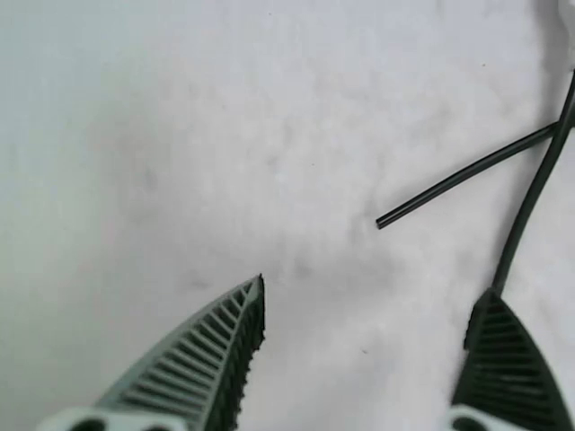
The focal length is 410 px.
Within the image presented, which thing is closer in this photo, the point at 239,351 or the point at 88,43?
the point at 239,351

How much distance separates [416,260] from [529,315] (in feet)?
0.124

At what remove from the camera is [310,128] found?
150 mm

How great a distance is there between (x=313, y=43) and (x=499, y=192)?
84 millimetres

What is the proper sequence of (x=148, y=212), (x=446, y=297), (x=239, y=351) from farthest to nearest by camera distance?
1. (x=148, y=212)
2. (x=446, y=297)
3. (x=239, y=351)

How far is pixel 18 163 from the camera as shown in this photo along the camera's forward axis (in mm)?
171

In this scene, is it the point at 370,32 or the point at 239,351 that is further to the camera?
the point at 370,32

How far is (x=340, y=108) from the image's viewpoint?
0.149 metres

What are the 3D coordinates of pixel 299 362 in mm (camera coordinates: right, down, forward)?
(7, 52, 141)

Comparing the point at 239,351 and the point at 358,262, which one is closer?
the point at 239,351

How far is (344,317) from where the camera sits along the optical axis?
0.140 m

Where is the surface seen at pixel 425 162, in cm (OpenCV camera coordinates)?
(5.1, -1.7, 14.1)

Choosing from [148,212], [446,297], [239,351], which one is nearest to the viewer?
[239,351]

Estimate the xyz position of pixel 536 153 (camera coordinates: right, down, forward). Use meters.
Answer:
(0.085, -0.019, 0.135)

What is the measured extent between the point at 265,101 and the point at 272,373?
98 millimetres

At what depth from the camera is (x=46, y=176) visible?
0.550ft

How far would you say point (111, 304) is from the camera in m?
0.156

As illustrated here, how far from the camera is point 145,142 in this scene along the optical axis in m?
0.161

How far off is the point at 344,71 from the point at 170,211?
3.28 inches

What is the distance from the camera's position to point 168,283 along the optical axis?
0.153 m

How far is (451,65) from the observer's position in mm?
143

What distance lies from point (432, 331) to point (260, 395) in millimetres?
62
